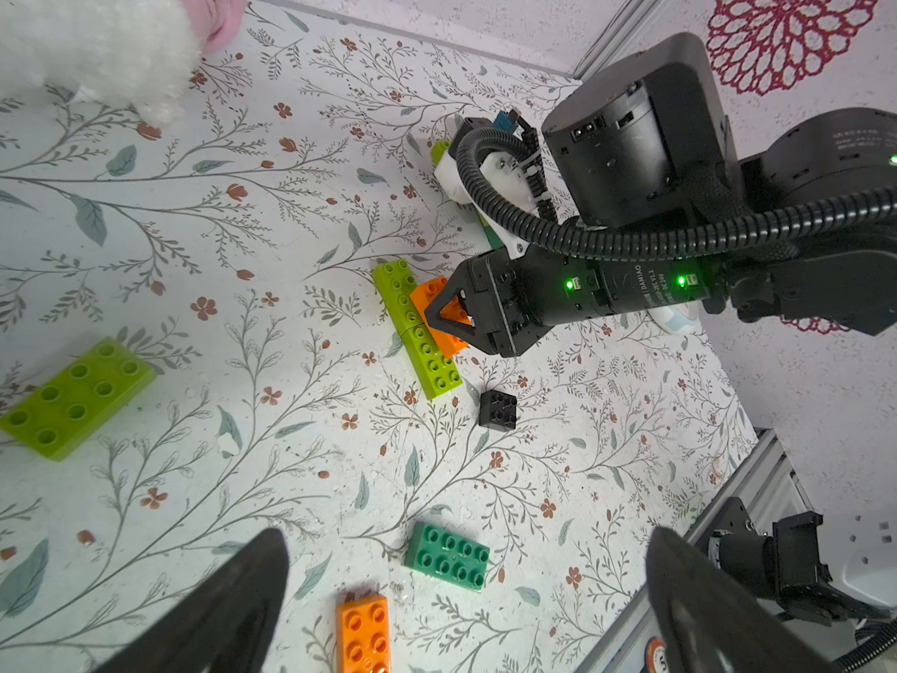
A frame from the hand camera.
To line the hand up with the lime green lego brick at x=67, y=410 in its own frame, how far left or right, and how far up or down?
The sideways and vertical offset from the gripper's axis to the lime green lego brick at x=67, y=410 is 23.4 centimetres to the left and 4.7 centimetres down.
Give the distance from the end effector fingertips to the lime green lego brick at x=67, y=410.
26.4 centimetres, roughly.
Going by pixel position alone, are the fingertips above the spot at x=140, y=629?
Yes.
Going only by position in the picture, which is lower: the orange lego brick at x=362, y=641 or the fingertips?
In the picture, the orange lego brick at x=362, y=641 appears lower than the fingertips.
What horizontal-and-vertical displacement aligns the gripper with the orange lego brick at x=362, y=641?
7.3 centimetres to the left and 19.8 centimetres down to line up with the orange lego brick at x=362, y=641.
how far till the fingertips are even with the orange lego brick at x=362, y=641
7.5 centimetres along the approach axis.
